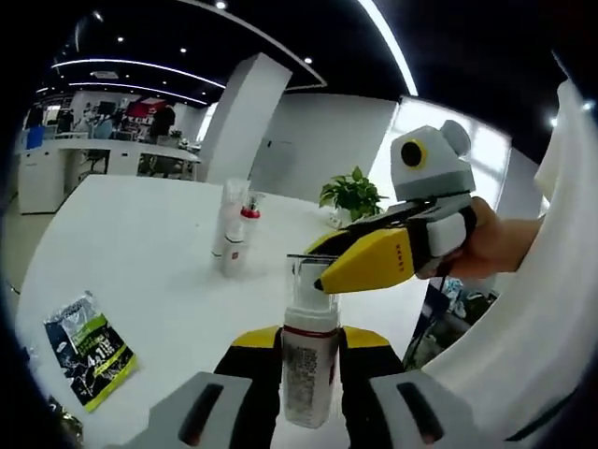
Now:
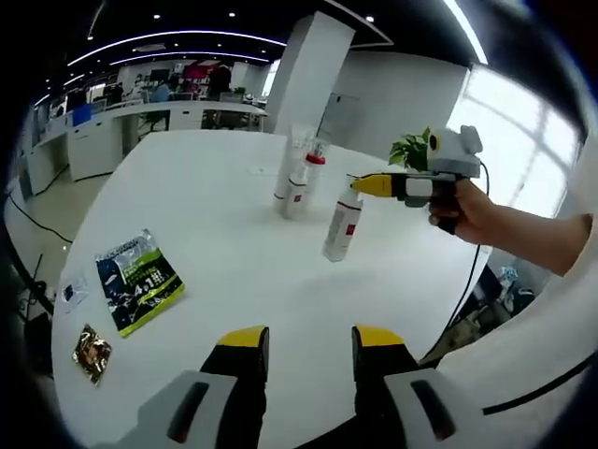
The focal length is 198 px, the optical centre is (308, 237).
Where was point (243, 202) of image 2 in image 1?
[180, 261]
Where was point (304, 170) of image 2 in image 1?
[239, 226]
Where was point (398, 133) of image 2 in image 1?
[327, 175]
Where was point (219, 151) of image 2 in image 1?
[154, 202]
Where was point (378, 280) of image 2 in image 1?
hidden
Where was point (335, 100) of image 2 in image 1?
[266, 145]
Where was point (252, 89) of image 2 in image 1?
[188, 133]
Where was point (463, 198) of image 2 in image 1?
moved
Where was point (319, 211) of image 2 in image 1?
[256, 266]
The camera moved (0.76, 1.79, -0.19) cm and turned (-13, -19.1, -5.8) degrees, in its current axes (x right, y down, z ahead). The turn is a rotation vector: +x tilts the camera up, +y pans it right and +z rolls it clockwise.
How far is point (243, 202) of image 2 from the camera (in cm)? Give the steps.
Match in image 1: (180, 261)
Lens distortion: too large to triangulate
Depth by eye ≈ 40.7 cm
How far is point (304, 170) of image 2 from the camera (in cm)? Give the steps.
Match in image 1: (239, 226)
Lens distortion: small
With the camera's turn undone = (239, 226) rotated by (13, 19.1, 5.8) degrees = (310, 178)
Shift in y = 178 − 170 = 8 px, too small to triangulate
Depth by eye ≈ 35.6 cm
